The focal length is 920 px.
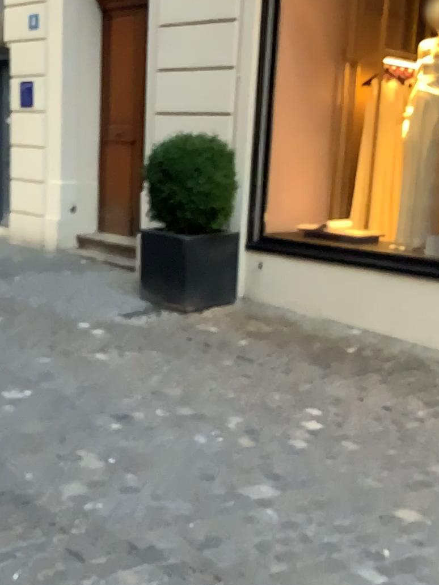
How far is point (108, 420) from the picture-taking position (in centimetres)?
451

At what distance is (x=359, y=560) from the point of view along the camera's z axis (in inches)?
127

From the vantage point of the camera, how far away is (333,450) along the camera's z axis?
4.50 metres

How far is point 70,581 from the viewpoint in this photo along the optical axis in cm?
276

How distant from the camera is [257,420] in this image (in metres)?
4.84

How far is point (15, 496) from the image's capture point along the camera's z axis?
3388 millimetres
